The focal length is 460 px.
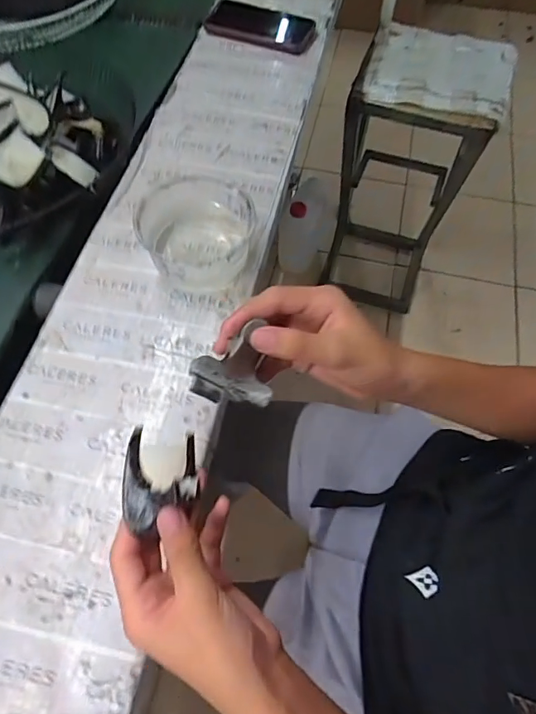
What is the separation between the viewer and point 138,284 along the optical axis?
1.609 ft

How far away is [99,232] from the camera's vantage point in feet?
1.715

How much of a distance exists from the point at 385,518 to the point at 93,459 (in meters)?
0.274

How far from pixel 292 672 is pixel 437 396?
22.5 cm

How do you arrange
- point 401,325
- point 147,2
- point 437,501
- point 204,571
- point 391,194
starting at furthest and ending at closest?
point 391,194, point 401,325, point 147,2, point 437,501, point 204,571

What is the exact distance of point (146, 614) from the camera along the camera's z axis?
283 millimetres

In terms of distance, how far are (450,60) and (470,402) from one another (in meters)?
0.972

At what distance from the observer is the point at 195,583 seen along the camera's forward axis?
0.286 metres

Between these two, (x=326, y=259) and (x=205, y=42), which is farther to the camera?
(x=326, y=259)

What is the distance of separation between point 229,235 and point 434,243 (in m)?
1.397

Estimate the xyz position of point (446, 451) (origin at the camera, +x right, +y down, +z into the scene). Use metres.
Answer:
(0.187, 0.098, 0.484)

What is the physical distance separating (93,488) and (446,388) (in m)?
0.307

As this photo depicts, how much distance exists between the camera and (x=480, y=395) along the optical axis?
0.386m

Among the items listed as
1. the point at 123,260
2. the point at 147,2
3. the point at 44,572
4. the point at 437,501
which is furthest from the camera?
the point at 147,2

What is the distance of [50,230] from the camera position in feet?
1.749

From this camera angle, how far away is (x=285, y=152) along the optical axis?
1.926 feet

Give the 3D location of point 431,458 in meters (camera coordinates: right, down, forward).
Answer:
(0.172, 0.107, 0.486)

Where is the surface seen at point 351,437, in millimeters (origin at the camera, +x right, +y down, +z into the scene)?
(102, 98, 562)

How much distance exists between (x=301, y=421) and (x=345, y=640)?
0.253 meters

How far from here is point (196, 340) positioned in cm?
46.1

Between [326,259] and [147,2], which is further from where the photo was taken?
[326,259]

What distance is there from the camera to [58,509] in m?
0.387

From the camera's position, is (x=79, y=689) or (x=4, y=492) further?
(x=4, y=492)
